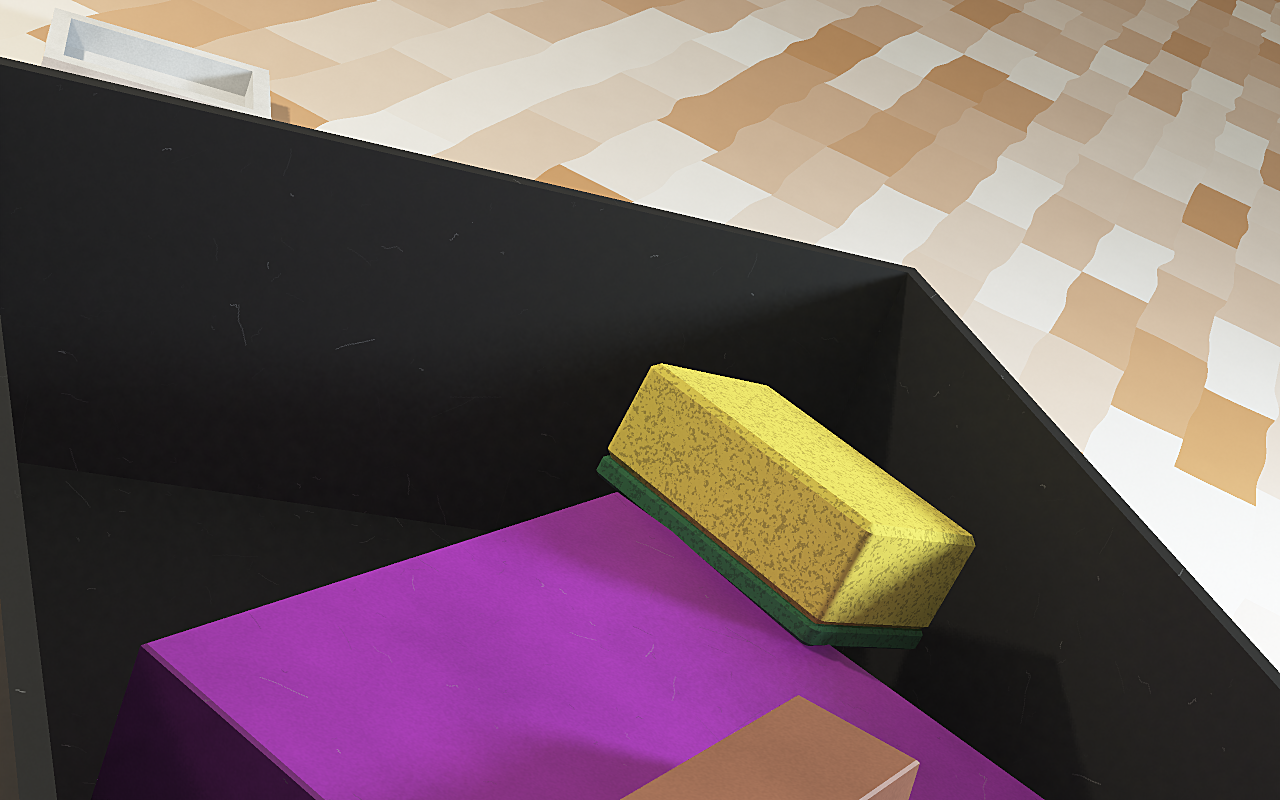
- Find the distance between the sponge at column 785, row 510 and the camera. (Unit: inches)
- 20.6 inches
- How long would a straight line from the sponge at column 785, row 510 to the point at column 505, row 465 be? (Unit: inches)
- 5.6 inches
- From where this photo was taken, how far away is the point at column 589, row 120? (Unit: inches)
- 42.3 inches
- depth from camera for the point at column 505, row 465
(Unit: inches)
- 25.2 inches
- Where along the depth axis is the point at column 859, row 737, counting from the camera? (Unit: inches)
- 17.1 inches
